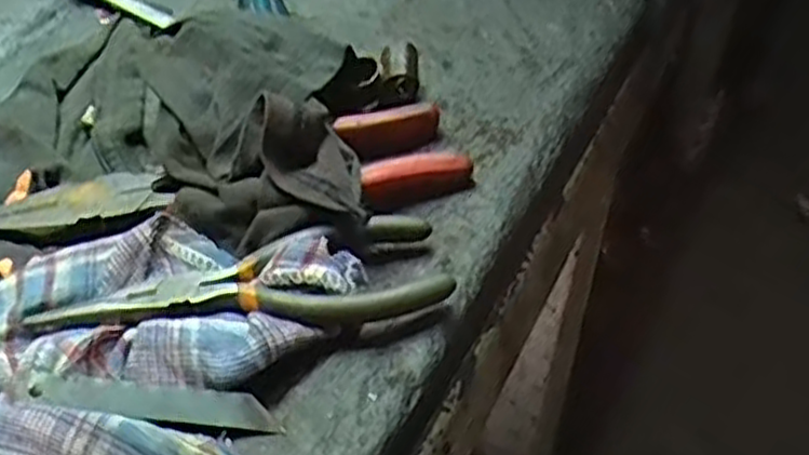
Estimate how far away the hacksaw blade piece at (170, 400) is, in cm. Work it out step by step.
Edge pixels: (26, 390), (272, 416)
Real size across the line of sight ≈ 8.4 cm
Size in pixels = √((272 − 26)² + (416 − 390)²) = 247 px
Focal length ≈ 820 px
Distance = focal length × real size ÷ size in pixels = 820 × 8.4 ÷ 247 = 27.9 cm
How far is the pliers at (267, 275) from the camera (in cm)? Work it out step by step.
Edge pixels: (22, 327), (455, 280)
Real size across the line of sight ≈ 16.1 cm
Size in pixels = √((455 − 22)² + (327 − 280)²) = 436 px
Distance = focal length × real size ÷ size in pixels = 820 × 16.1 ÷ 436 = 30.3 cm
